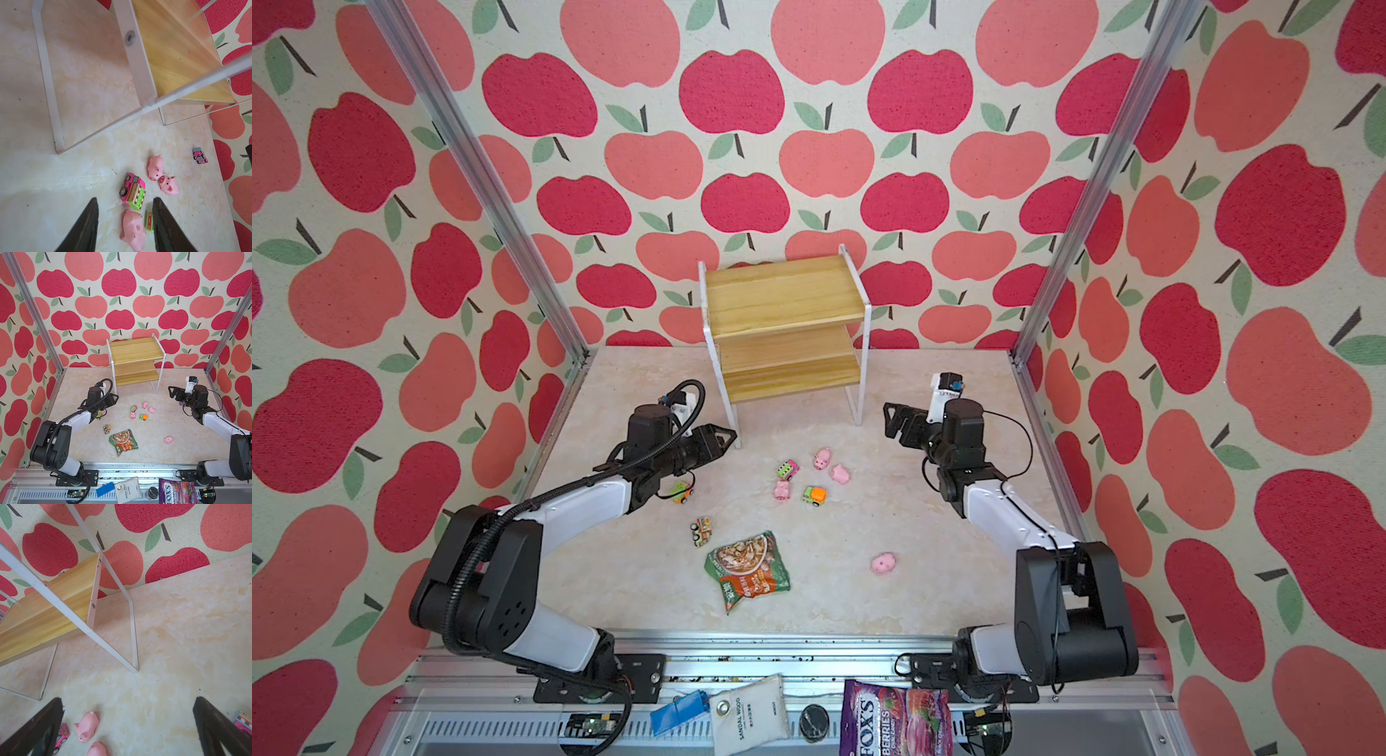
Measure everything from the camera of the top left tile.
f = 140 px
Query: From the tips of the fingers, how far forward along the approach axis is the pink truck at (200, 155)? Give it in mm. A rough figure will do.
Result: 297 millimetres.
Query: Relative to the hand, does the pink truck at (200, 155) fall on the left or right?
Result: Right.
